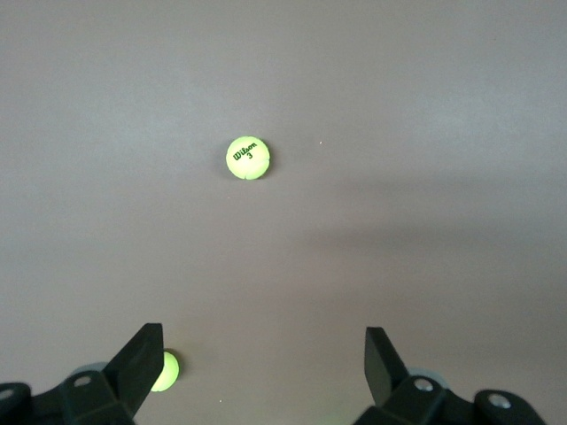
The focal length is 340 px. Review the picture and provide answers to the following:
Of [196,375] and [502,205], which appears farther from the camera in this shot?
[196,375]

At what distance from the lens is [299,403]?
0.672 meters

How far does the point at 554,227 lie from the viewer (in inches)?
23.90

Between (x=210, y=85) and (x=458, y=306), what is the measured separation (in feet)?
1.942

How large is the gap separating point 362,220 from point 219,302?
0.985ft

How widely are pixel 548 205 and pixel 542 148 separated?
4.04 inches

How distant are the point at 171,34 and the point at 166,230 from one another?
0.326 m

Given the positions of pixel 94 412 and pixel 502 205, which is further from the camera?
pixel 502 205

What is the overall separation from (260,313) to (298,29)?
493 mm

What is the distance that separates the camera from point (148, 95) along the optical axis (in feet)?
1.858

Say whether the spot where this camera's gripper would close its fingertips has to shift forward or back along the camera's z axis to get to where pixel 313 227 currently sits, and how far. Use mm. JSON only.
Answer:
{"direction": "forward", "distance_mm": 442}

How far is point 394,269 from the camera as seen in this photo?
2.036 feet

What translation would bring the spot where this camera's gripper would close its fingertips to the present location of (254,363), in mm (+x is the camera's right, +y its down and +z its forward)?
(-50, 220, 491)

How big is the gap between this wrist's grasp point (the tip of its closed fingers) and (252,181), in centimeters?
44.8

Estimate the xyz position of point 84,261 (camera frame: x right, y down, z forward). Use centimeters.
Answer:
(-36.6, 8.2, 61.9)

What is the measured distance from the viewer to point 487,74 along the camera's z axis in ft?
1.838

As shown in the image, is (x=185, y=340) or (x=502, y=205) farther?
(x=185, y=340)

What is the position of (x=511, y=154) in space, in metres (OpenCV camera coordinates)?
(0.386, -0.106, 0.584)

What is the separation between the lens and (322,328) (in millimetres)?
642

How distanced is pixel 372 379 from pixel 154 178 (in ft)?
1.772

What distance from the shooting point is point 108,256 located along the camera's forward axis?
2.024ft

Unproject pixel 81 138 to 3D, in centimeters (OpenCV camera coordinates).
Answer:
(-34.9, -13.2, 57.9)

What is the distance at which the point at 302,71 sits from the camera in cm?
55.9

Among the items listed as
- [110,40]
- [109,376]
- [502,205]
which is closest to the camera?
[109,376]

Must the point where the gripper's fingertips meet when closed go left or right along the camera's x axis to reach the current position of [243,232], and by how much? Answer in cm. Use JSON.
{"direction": "left", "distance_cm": 6.6}

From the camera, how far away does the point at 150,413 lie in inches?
26.67

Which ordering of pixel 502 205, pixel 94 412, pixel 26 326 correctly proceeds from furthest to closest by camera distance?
pixel 26 326
pixel 502 205
pixel 94 412
